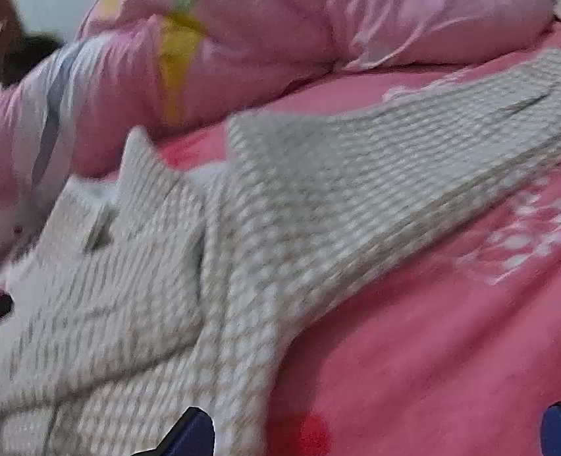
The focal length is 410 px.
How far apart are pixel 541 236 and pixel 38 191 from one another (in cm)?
76.3

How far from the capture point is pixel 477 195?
0.24 m

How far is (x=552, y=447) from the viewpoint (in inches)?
3.00

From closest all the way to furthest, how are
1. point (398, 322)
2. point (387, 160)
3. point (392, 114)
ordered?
1. point (398, 322)
2. point (387, 160)
3. point (392, 114)

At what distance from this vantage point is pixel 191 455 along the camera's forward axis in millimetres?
92

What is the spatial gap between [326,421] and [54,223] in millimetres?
432

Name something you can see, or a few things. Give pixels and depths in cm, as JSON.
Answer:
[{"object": "bedspread", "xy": [511, 364], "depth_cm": 15.7}]

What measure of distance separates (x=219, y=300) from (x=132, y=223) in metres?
0.19

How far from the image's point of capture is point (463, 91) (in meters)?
0.36

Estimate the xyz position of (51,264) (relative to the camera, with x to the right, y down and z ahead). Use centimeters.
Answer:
(-27.3, 3.0, 42.5)

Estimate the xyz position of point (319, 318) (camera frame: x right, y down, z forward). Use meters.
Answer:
(0.021, 0.050, 0.220)

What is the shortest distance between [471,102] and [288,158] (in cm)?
18.7

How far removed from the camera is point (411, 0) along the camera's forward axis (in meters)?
0.44

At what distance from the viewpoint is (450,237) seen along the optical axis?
232 millimetres

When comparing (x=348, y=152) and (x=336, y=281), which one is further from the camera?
(x=348, y=152)

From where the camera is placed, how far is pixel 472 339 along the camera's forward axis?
0.18 metres

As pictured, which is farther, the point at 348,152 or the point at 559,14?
the point at 559,14

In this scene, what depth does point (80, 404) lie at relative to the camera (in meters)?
0.23
